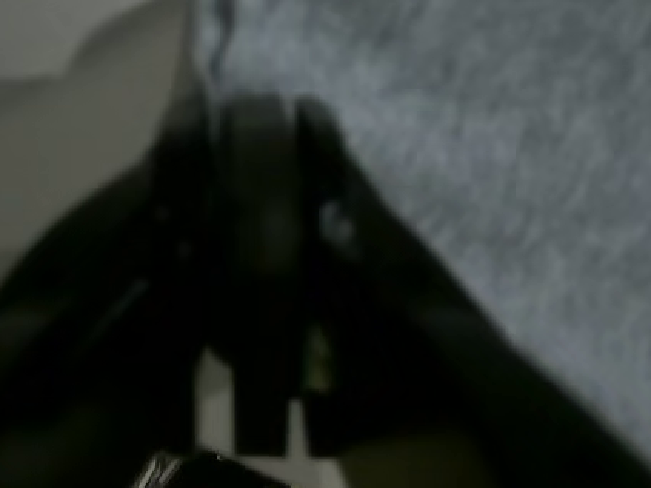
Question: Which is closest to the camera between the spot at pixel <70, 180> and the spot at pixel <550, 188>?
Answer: spot at pixel <70, 180>

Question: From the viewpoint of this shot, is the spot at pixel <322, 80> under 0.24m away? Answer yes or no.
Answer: Yes.

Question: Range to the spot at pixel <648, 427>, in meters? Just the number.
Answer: 0.178

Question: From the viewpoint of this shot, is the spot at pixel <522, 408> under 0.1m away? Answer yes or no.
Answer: Yes.

